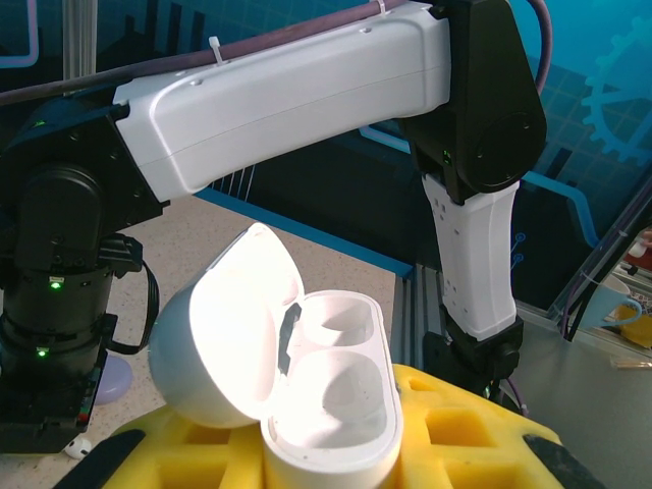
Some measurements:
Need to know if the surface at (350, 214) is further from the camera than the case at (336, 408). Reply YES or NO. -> YES
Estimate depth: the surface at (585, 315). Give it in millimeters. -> around 746 mm
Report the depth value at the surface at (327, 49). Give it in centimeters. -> around 20 cm
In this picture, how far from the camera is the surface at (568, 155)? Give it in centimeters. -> around 66 cm
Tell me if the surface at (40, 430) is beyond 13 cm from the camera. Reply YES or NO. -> YES
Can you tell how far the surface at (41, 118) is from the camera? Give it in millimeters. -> around 196 mm
